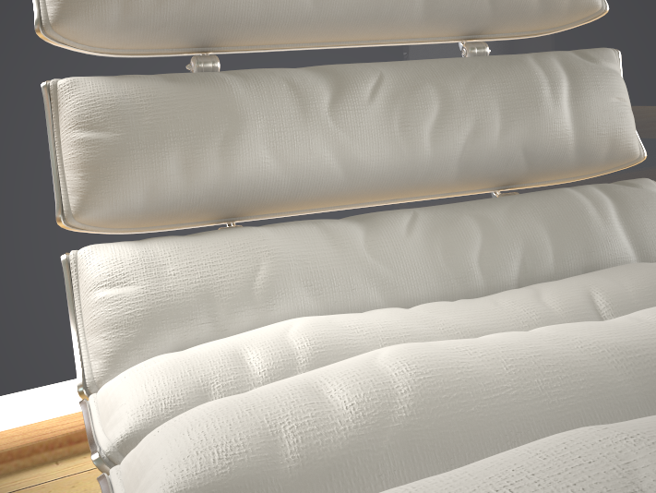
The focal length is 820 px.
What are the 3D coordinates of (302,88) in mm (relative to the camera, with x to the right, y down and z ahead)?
(-22, -132, 677)

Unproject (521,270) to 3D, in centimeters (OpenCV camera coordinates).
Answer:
(16, 2, 67)

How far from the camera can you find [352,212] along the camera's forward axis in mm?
1373

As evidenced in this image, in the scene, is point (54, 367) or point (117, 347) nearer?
point (117, 347)

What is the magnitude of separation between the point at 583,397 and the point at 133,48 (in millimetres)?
495

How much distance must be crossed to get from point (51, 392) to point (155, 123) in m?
0.66

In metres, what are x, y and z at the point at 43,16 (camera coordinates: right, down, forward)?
(-0.23, -0.19, 0.65)

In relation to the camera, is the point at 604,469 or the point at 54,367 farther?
the point at 54,367

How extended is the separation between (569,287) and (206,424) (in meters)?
0.34

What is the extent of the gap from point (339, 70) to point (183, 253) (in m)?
0.22

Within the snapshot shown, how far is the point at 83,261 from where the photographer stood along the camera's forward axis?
613 mm

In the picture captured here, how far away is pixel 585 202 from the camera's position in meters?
0.72

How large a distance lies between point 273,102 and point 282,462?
39 cm

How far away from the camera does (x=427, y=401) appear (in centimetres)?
37

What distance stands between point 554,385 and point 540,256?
1.00 feet

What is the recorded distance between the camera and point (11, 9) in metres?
1.05

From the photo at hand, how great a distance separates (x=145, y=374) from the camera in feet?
1.65

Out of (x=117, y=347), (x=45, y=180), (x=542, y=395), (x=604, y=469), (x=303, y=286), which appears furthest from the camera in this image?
(x=45, y=180)

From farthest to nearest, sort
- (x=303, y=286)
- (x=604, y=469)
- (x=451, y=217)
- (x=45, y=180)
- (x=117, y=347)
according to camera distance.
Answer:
(x=45, y=180) > (x=451, y=217) > (x=303, y=286) > (x=117, y=347) > (x=604, y=469)

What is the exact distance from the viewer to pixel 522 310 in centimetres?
57

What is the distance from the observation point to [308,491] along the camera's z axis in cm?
33

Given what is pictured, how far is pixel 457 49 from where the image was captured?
1433 millimetres

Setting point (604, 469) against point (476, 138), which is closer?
point (604, 469)
